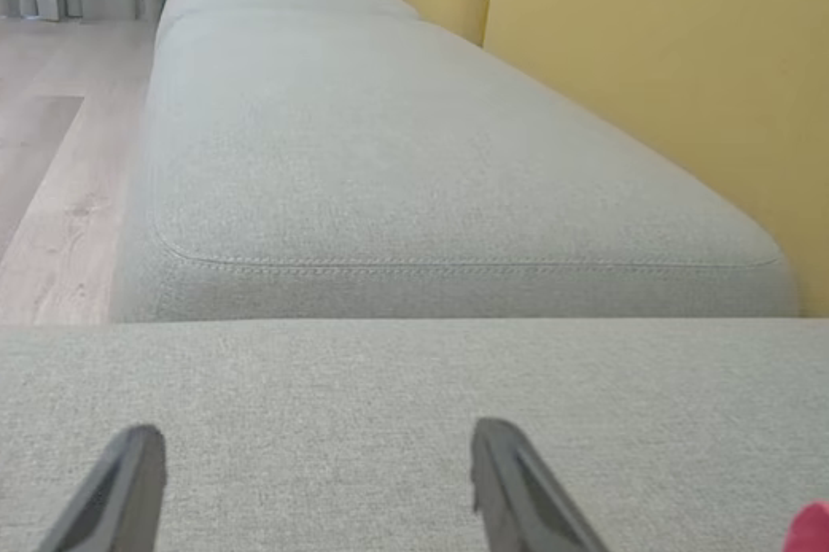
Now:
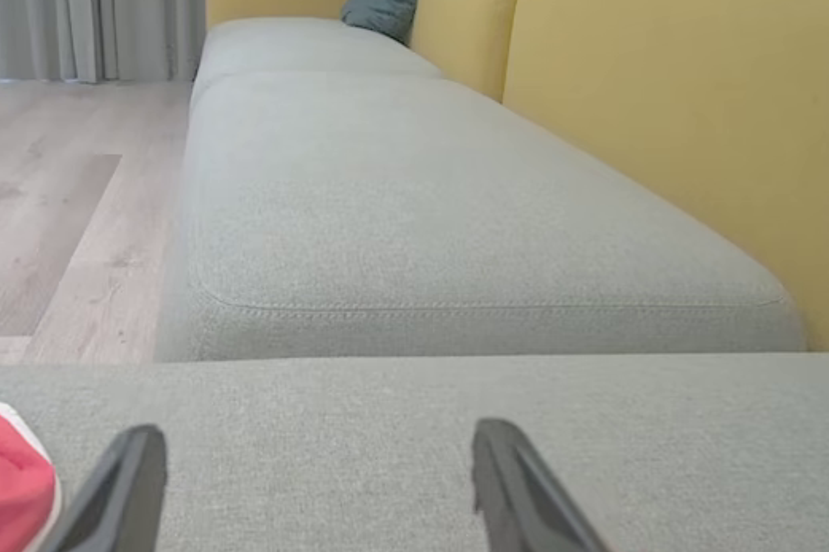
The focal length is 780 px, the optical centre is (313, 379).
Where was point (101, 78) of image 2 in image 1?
[63, 16]
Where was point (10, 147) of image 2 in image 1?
out of view
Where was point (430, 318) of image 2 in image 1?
[407, 276]
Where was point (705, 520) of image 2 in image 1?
[719, 514]
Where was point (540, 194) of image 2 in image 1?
[525, 143]
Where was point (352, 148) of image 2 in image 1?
[325, 90]
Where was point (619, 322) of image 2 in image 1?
[608, 282]
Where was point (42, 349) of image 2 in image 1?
out of view
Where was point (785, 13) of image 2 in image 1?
out of view
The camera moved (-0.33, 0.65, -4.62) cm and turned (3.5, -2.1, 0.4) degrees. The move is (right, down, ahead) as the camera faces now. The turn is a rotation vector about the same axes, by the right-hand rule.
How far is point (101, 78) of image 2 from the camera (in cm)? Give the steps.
Match in image 1: (63, 16)
Lens distortion: small
Without the rotation = (63, 16) rotated by (-3.5, 2.1, -0.4) degrees = (98, 78)
Parallax in x = 98 - 101 = -3 px, too small to triangulate
Depth: about 350.8 cm
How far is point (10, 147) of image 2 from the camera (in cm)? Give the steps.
Match in image 1: out of view, so can't triangulate
Depth: about 238.7 cm
